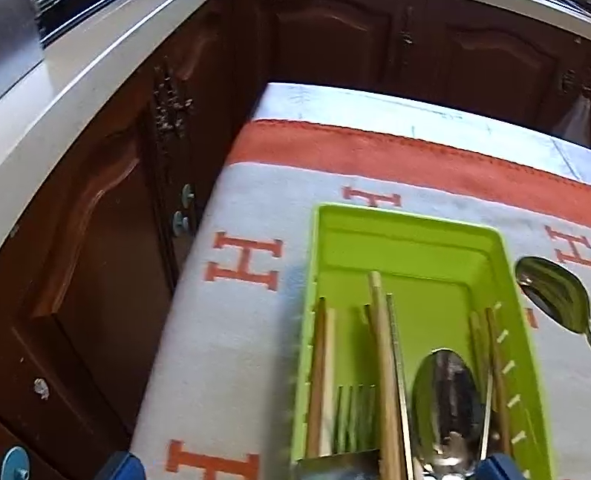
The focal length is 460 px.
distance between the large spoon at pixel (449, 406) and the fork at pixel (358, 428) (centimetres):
4.9
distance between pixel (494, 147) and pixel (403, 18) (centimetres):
49.5
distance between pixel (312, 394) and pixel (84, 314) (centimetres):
25.1
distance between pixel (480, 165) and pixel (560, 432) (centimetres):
26.5
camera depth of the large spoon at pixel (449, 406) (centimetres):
19.6
